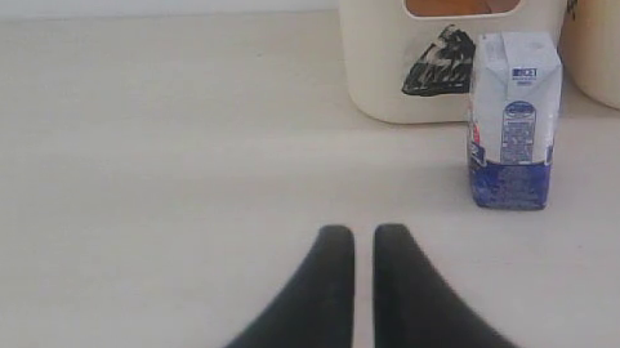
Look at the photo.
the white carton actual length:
11 centimeters
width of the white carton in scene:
5 centimeters
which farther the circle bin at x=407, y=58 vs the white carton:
the circle bin
